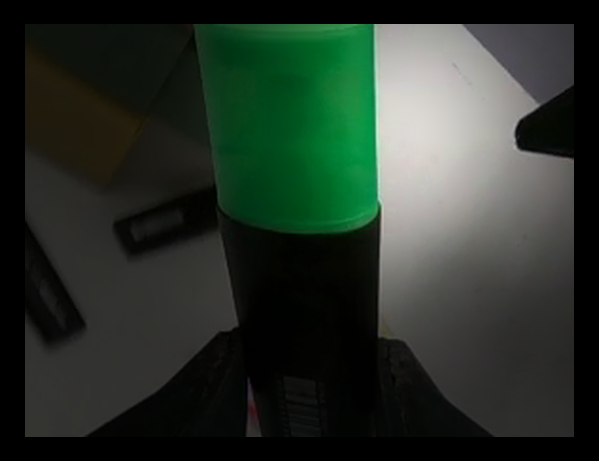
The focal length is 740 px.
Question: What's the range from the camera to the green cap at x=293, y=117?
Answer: 10.8 cm

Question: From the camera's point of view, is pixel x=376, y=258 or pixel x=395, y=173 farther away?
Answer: pixel x=395, y=173

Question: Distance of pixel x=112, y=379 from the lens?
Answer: 39.8 cm

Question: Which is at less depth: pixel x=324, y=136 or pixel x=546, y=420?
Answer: pixel x=324, y=136

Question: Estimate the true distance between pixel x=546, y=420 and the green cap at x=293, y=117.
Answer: 49.0 cm

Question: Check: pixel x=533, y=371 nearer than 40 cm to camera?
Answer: no

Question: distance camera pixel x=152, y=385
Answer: 40.7 cm

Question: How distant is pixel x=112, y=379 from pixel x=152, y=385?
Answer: 2.2 cm

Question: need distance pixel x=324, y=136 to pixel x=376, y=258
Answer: 2.9 cm

